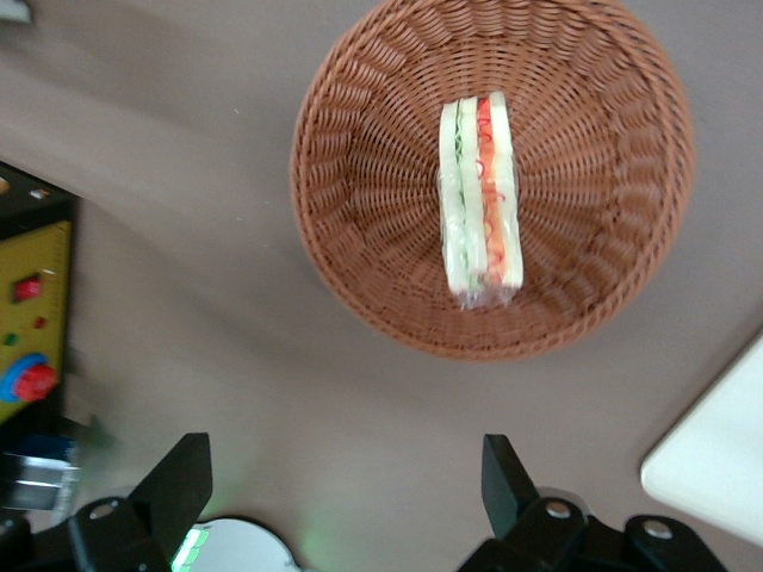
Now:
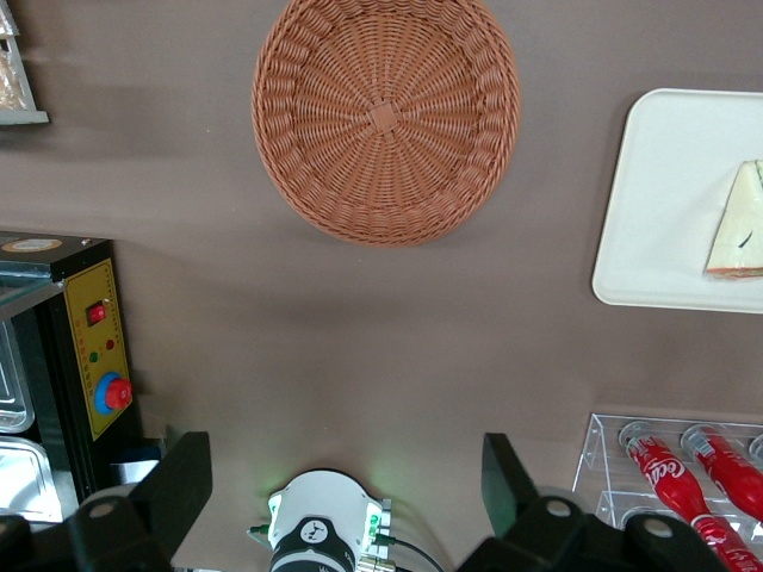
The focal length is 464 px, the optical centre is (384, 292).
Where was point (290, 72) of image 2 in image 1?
[370, 80]
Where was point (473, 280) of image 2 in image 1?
[502, 407]
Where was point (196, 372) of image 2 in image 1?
[140, 375]
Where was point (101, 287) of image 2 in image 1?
[45, 256]
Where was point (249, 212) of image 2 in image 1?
[258, 230]
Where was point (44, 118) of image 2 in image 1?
[22, 15]
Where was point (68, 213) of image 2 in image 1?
[30, 145]
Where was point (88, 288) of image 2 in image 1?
[23, 258]
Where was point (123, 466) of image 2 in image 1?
[24, 459]
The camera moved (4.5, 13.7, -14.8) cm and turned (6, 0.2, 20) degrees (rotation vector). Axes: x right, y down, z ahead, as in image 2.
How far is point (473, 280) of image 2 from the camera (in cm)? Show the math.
Same point in image 1: (502, 407)
Lens distortion: small
Without the rotation = (502, 407) rotated by (-6, -0.2, -20) degrees = (545, 410)
Parallax in y = 410 - 280 = 130 px
Pixels from centre = 410 - 292 = 118 px
Depth = (focal length × move down - pixels from centre × move ahead) / parallax = (464 × 13.7 - 118 × (-14.8)) / 130 = (6356.8 - (-1746.4)) / 130 = 8103.2 / 130 = 62.3 cm
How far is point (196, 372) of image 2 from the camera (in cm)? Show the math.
Same point in image 1: (140, 375)
Lens distortion: small
Without the rotation = (140, 375) rotated by (-6, -0.2, -20) degrees = (183, 508)
Parallax in y = 508 - 372 = 136 px
Pixels from centre = 508 - 292 = 216 px
Depth = (focal length × move down - pixels from centre × move ahead) / parallax = (464 × 13.7 - 216 × (-14.8)) / 136 = (6356.8 - (-3196.8)) / 136 = 9553.6 / 136 = 70.2 cm
